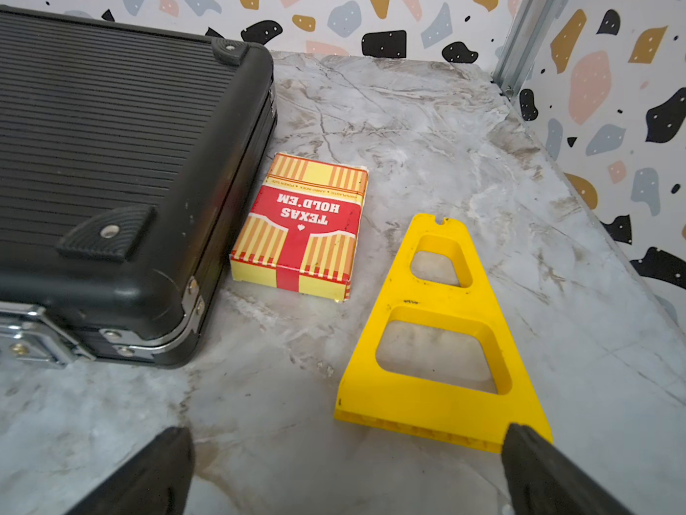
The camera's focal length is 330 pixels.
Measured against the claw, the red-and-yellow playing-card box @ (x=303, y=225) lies left.
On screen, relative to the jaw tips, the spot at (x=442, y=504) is lower.
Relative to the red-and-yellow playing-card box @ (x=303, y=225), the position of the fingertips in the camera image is lower.
